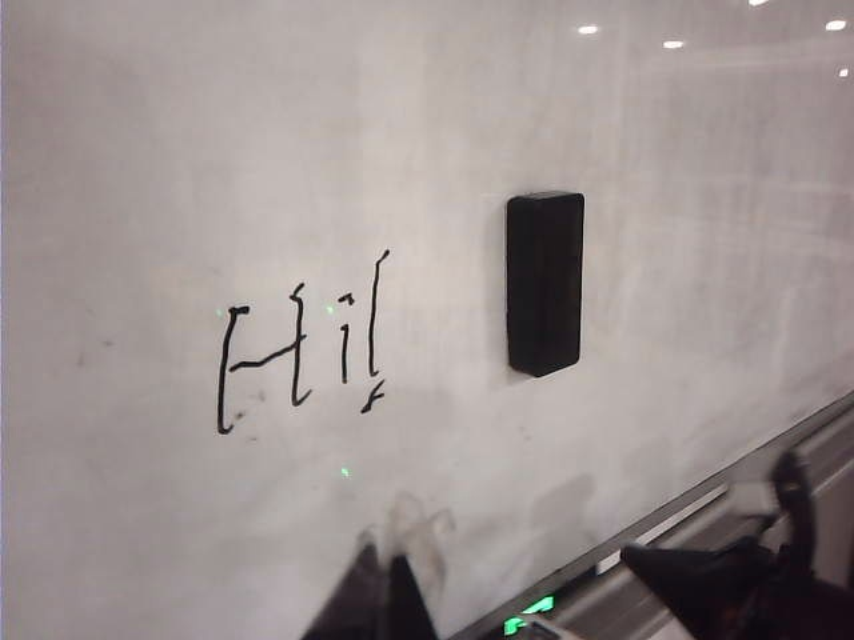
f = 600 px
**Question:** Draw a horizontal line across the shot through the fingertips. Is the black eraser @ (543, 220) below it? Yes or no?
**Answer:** No

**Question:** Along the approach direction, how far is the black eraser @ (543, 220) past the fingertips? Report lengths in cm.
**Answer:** 31.3

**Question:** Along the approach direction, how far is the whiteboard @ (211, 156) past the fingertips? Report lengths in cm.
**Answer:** 21.8

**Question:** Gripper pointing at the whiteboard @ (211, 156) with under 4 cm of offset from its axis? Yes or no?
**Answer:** No

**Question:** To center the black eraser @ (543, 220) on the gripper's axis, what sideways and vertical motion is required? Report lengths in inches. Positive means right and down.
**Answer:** +3.0, +2.1

